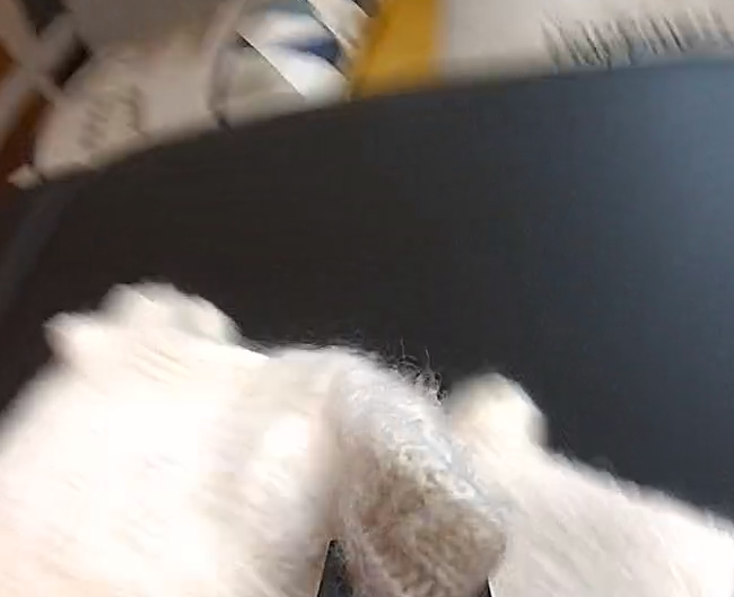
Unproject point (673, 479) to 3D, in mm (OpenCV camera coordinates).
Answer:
(104, 60, 215)

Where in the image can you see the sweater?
(213, 559)

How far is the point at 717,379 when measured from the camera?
0.231m

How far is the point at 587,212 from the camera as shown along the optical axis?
1.008ft

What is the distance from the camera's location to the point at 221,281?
1.239ft

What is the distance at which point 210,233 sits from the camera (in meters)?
0.415

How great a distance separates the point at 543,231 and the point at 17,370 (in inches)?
13.23

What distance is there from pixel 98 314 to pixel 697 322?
13.30 inches

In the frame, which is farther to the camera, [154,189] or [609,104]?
[154,189]

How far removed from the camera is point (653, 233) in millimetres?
285

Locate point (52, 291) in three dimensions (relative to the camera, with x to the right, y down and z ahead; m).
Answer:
(-0.222, -0.009, 0.459)

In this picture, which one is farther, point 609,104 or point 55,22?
point 55,22

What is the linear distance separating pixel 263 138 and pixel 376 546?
39.4 centimetres

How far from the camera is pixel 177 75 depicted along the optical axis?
2.654 ft

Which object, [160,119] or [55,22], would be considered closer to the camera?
[160,119]

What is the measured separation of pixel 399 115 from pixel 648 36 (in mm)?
323

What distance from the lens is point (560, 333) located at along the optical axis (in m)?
0.272

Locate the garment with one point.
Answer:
(146, 559)

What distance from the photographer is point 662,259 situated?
0.274 m
